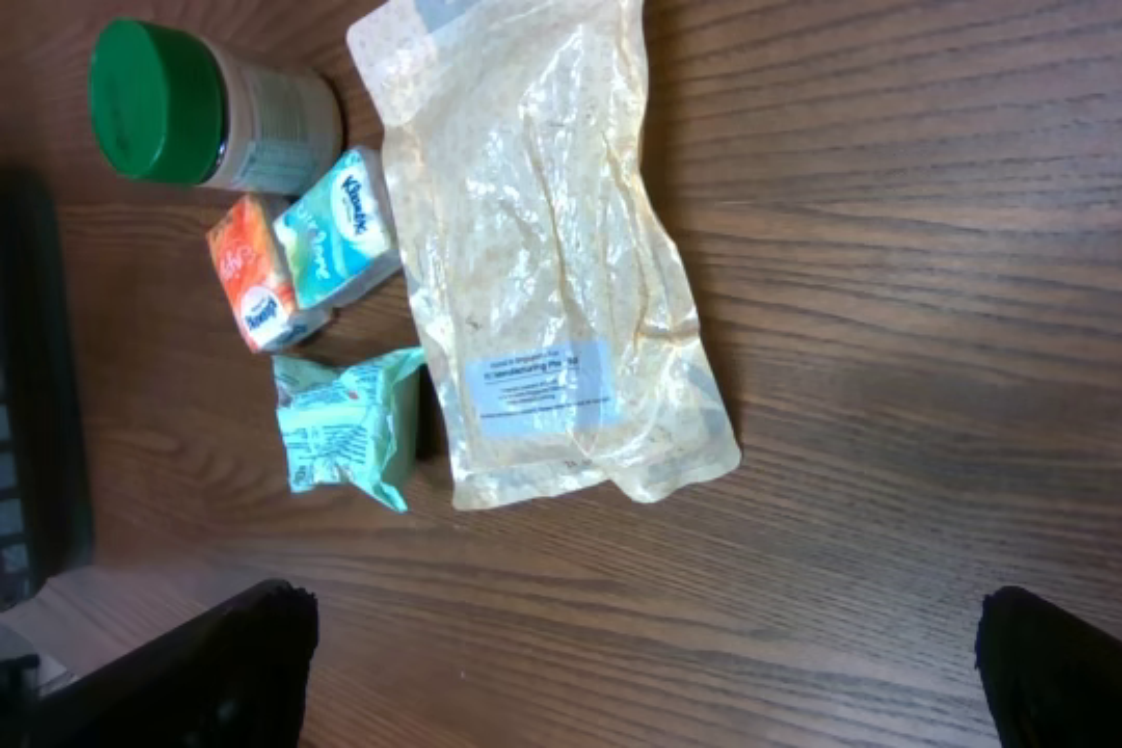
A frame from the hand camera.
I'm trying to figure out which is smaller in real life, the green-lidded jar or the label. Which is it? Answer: label
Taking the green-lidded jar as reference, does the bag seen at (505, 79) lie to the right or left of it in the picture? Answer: right
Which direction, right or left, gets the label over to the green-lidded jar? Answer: left
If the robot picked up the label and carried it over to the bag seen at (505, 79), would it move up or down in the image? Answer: up
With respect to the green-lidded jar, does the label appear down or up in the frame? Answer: down
